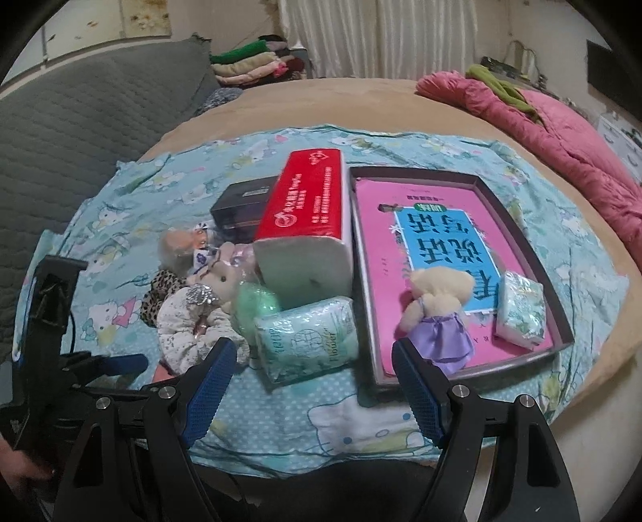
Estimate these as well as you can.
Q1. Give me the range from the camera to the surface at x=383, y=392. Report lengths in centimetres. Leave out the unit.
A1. 17.7

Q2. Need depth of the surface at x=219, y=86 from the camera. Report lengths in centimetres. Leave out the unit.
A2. 132.3

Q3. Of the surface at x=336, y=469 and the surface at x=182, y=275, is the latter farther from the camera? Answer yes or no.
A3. yes

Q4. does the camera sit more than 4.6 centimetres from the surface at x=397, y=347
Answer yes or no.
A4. yes

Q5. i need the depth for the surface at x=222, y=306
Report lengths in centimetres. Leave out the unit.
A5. 22.1

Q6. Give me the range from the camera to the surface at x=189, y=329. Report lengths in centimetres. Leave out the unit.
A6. 19.8

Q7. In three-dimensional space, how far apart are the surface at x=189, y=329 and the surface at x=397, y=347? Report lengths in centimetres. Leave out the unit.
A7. 17.6

